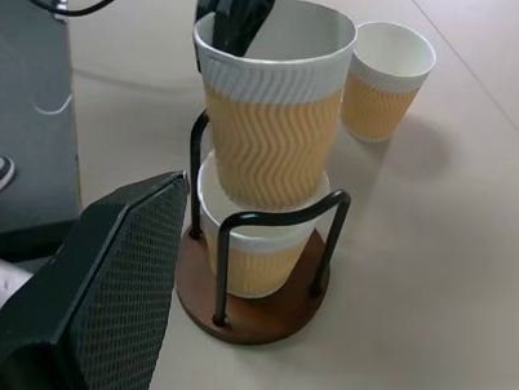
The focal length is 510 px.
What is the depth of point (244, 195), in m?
0.252
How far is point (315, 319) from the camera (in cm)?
32.9
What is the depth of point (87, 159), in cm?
38.1
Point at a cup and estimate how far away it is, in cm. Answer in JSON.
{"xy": [395, 58], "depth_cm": 44.4}
